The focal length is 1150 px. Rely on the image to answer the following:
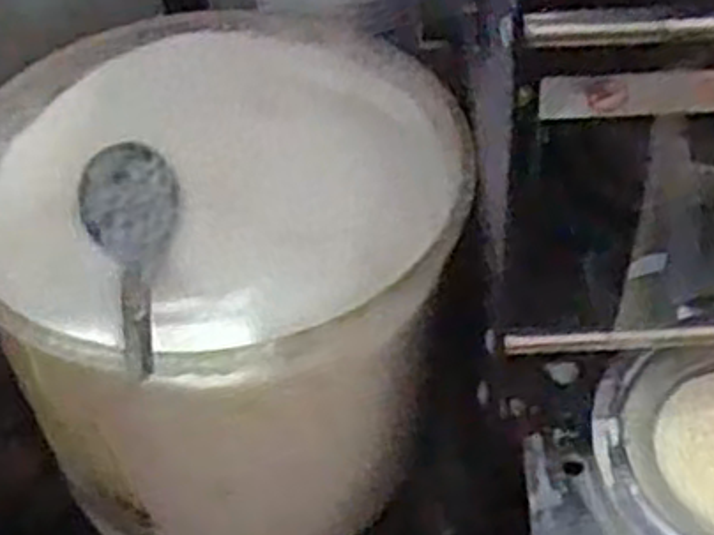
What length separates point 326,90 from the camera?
0.520 m

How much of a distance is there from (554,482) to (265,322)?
0.395 feet

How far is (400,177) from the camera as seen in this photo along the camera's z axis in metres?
0.485

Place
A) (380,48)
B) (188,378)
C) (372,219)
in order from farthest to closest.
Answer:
(380,48)
(372,219)
(188,378)

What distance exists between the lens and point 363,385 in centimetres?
44.8

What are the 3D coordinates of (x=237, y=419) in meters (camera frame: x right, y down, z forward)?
(-0.044, 0.056, 0.423)

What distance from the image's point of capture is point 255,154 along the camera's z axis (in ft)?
1.663

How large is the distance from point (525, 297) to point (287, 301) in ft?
0.301

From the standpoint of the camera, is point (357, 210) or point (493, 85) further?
point (357, 210)

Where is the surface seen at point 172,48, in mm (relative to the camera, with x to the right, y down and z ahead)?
(-87, -103, 538)

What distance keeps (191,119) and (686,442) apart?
10.03 inches

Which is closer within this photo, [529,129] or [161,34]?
[529,129]

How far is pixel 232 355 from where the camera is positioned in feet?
1.290

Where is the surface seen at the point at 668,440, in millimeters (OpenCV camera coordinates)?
(114, 63, 420)

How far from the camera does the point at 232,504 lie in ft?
1.544

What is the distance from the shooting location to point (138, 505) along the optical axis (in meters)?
0.483

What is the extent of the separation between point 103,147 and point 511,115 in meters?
0.197

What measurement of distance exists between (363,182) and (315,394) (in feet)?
0.335

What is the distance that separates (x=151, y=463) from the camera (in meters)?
0.453

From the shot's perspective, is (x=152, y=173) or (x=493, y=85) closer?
(x=493, y=85)

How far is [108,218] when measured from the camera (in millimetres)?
492

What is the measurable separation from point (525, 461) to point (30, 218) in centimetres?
22.6

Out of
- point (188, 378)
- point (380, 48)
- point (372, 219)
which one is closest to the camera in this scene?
point (188, 378)
